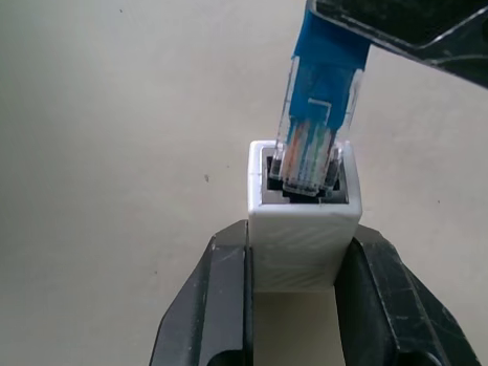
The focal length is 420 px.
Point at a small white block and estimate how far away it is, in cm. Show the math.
Pixel: (301, 241)
Edges: (248, 216), (360, 216)
Span in pixels = 360 - 248 = 112 px
Actual span ≈ 2.1 cm
Depth = focal length * actual span / span in pixels = 420 * 2.1 / 112 = 7.9 cm
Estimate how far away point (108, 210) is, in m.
0.107
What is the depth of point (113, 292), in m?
0.100
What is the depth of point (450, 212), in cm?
12.1
